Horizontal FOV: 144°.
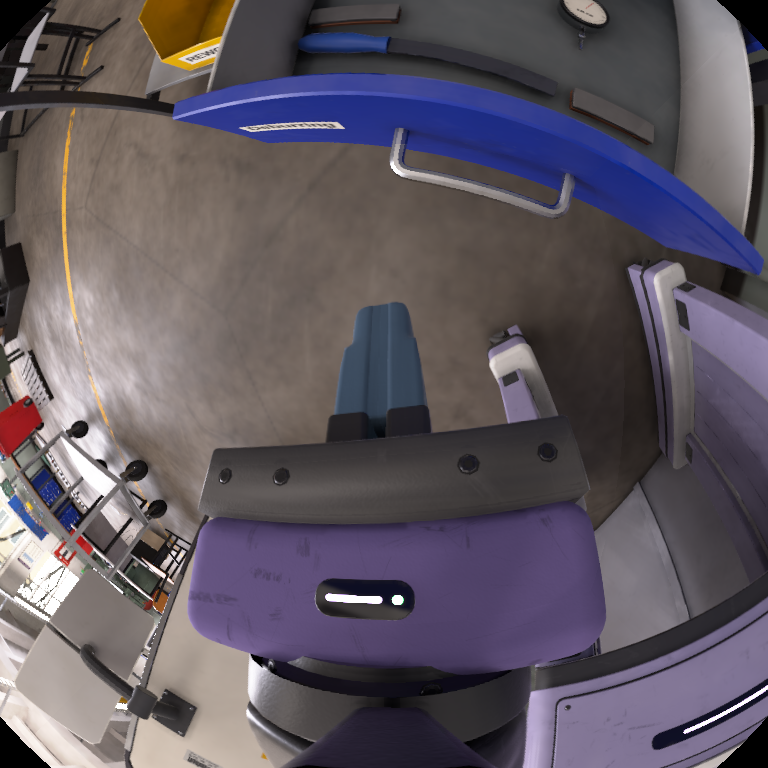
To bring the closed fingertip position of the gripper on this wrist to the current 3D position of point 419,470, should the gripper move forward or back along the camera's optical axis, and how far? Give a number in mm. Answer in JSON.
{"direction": "back", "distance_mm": 67}

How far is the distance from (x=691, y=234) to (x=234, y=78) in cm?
40.9

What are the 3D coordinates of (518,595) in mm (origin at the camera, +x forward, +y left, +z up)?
(41, -24, -37)

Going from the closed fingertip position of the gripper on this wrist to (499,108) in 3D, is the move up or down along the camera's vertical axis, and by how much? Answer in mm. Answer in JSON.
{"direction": "up", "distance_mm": 133}

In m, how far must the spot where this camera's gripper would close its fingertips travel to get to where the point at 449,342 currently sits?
0.78

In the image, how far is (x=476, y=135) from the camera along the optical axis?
160mm

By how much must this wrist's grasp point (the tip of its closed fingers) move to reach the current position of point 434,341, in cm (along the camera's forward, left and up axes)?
(75.4, -14.6, 10.5)

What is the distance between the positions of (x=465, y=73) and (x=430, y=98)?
0.17 m

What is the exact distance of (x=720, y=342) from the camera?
343mm

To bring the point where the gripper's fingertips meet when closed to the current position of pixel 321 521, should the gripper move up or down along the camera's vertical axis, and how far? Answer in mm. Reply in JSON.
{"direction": "down", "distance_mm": 49}

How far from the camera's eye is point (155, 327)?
108.4cm

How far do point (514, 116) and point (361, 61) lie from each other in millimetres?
227

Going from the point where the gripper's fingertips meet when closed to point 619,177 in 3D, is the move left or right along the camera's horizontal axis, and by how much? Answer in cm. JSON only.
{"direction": "right", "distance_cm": 15.4}

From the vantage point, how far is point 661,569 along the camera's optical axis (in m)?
0.64

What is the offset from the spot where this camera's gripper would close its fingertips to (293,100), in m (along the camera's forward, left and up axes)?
(0.003, 0.062, 0.167)

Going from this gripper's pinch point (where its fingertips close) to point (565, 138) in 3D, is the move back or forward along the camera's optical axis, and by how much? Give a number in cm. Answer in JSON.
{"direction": "back", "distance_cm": 1.8}

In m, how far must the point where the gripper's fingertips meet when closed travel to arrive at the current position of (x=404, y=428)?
0.06

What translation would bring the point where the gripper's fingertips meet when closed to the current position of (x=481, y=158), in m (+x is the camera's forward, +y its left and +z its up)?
(0.090, -0.088, 0.189)

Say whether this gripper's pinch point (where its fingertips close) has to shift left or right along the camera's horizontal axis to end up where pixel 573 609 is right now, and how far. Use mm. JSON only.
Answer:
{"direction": "right", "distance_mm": 31}

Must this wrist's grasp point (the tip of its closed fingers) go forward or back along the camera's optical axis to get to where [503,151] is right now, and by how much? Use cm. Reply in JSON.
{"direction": "forward", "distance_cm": 4.9}
